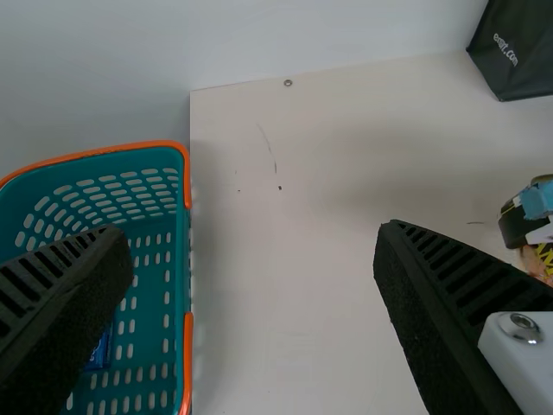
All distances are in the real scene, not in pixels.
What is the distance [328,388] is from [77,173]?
44.4 centimetres

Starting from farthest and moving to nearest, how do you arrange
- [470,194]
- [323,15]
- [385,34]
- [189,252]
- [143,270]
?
1. [143,270]
2. [385,34]
3. [323,15]
4. [470,194]
5. [189,252]

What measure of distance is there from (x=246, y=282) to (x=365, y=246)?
15.4cm

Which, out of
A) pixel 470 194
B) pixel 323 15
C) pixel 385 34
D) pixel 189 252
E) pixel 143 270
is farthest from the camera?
pixel 143 270

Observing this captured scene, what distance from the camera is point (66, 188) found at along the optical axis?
1.670 ft

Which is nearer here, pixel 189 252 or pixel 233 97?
pixel 189 252

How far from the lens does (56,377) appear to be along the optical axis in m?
0.075

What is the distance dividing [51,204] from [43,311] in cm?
52.0

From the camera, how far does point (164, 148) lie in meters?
0.462

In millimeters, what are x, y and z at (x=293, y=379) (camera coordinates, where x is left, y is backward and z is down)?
(-18, -357, 188)

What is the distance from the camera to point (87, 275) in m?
0.087

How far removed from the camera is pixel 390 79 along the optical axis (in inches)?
21.78

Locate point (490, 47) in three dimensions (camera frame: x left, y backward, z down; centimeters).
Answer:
(-32.5, -50.7, -23.6)

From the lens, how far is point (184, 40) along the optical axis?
1.631ft

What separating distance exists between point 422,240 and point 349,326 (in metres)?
0.309

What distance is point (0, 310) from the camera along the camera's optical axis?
0.243 feet

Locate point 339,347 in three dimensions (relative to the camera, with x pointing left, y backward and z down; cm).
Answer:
(-6.9, -36.8, 16.0)

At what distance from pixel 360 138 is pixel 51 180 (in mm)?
456

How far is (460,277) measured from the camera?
83mm

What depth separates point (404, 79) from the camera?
55.1 centimetres

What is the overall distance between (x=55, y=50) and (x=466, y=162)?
23.95 inches

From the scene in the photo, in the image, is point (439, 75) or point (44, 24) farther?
point (439, 75)

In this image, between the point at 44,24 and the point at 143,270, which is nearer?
the point at 44,24
